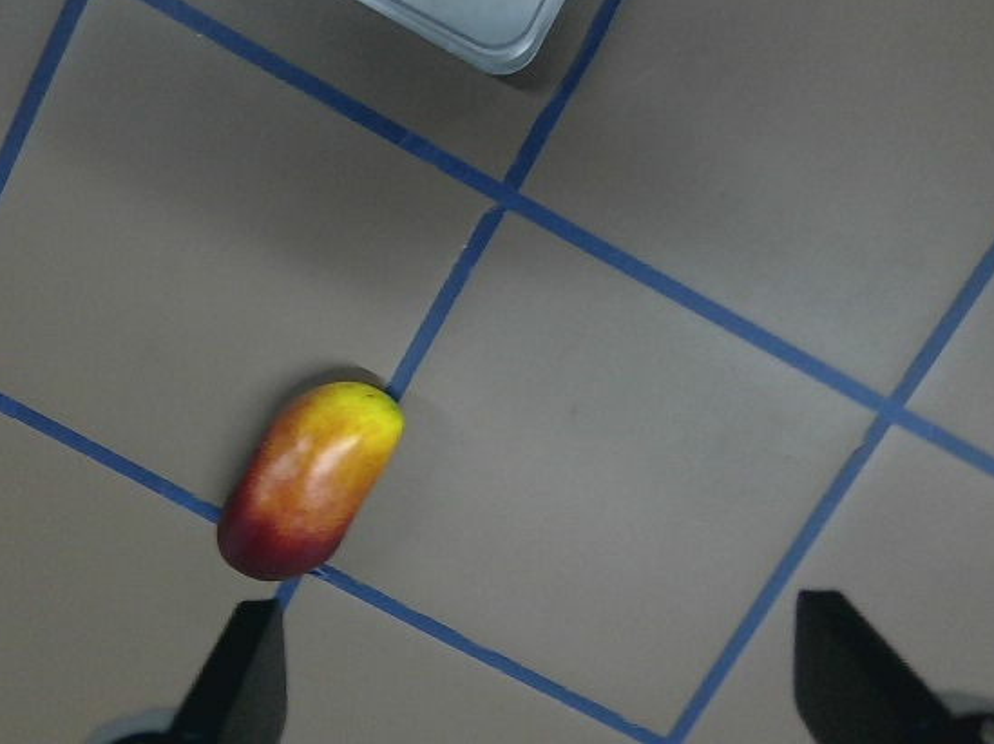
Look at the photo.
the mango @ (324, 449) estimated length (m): 0.11
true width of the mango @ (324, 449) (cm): 6
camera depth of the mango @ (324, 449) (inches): 16
